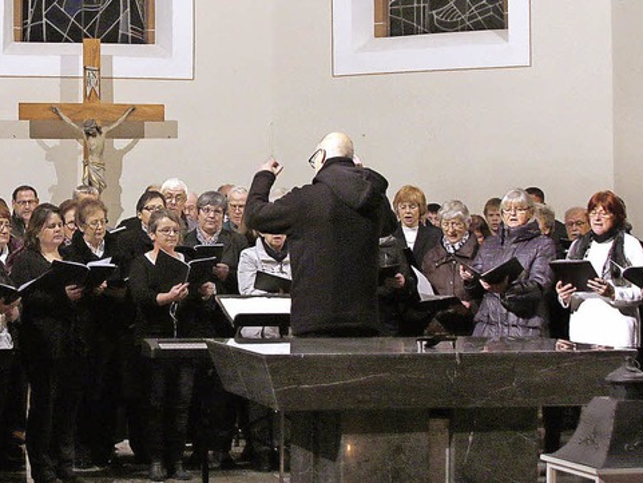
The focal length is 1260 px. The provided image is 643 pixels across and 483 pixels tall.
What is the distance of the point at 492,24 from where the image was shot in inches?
500

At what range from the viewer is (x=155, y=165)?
13.0m

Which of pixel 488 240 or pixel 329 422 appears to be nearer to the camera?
pixel 329 422

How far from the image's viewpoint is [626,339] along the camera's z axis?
7.35 metres

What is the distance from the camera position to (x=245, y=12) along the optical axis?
1329 cm

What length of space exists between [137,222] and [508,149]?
203 inches

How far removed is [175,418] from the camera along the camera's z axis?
7490mm

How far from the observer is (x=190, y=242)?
8525mm

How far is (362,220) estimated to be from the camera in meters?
5.98

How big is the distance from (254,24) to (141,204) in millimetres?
5317

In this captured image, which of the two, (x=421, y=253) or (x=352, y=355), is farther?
(x=421, y=253)

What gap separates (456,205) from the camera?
8.66m

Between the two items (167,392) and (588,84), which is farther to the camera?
(588,84)

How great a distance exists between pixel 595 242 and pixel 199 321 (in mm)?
2477

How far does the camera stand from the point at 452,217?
8.59 meters

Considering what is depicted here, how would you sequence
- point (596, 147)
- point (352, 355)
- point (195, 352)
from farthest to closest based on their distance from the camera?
point (596, 147)
point (195, 352)
point (352, 355)

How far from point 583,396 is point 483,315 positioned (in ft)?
9.13

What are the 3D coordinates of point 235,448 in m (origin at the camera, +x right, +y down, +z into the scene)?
(-0.60, 1.45, 8.81)

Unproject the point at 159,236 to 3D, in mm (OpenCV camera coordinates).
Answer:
(-972, -32, 7541)

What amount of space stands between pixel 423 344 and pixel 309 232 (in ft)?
3.17

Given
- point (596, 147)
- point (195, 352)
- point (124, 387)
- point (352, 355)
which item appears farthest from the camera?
point (596, 147)

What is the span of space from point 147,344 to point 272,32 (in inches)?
277

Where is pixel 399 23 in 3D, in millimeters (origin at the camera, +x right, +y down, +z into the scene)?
(803, -2259, 13076)
